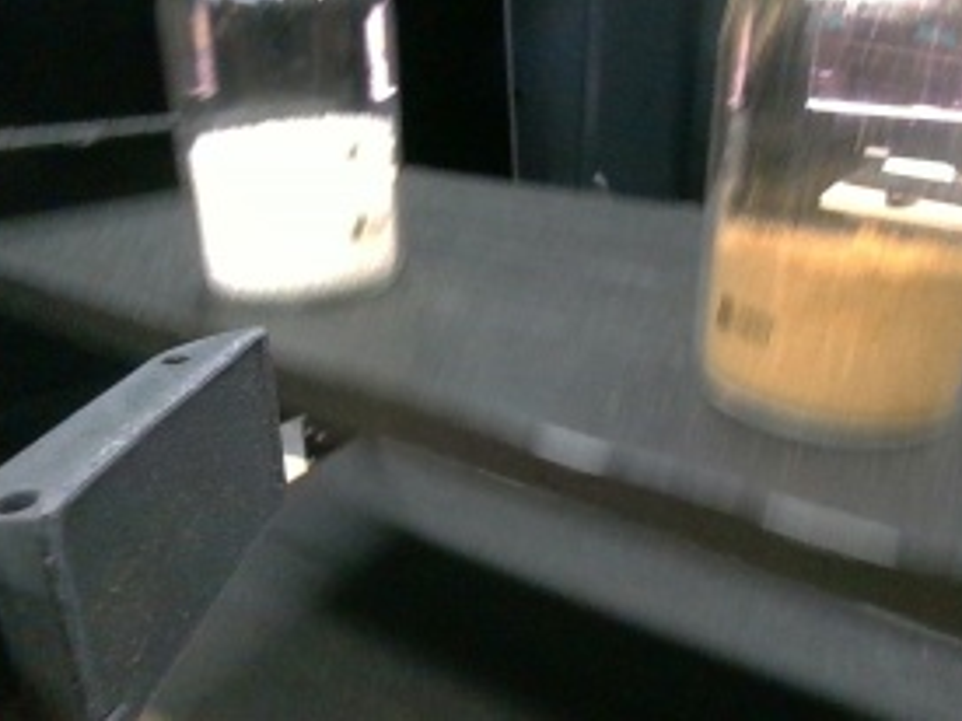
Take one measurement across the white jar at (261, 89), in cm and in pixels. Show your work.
True size ≈ 5.6 cm
Opposite edges: (170, 96), (397, 81)
Apparent size = √((397 − 170)² + (96 − 81)²) = 227 px
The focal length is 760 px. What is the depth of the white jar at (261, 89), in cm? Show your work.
Distance from the camera = focal length × true size / apparent size = 760 × 5.6 / 227 = 18.7 cm
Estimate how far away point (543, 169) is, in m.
1.695
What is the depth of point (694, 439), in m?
0.155
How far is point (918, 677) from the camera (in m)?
0.483
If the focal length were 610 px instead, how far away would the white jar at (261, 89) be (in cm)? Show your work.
Distance from the camera = focal length × true size / apparent size = 610 × 5.6 / 227 = 15.0 cm
